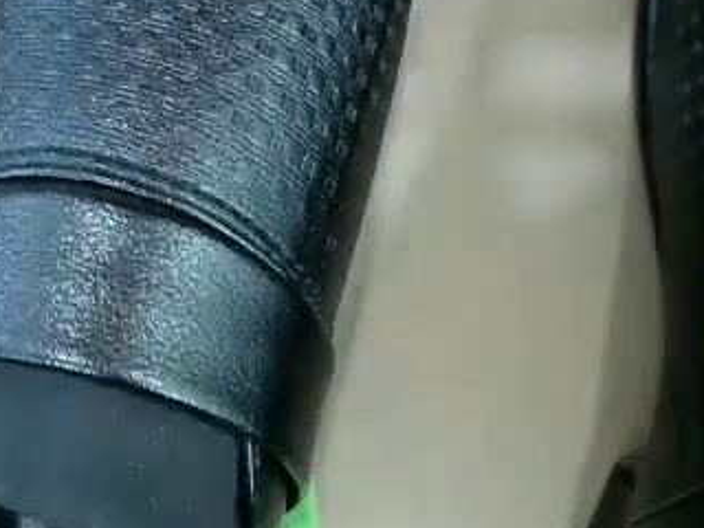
The camera's distance to the spot at pixel [480, 469] comes out to 19.2 cm.
The nearer to the camera, of the spot at pixel [3, 179] and the spot at pixel [485, 359], is the spot at pixel [3, 179].
Measured from the camera, the spot at pixel [137, 128] is 9.8 cm away.
The z-distance from the camera to the spot at pixel [489, 342] is 18.4 cm.
A string stretched from the spot at pixel [137, 128] to the spot at pixel [480, 469] would measure 13.0 cm.
Going straight from the spot at pixel [3, 179] to the spot at pixel [489, 342] covers 12.2 cm.
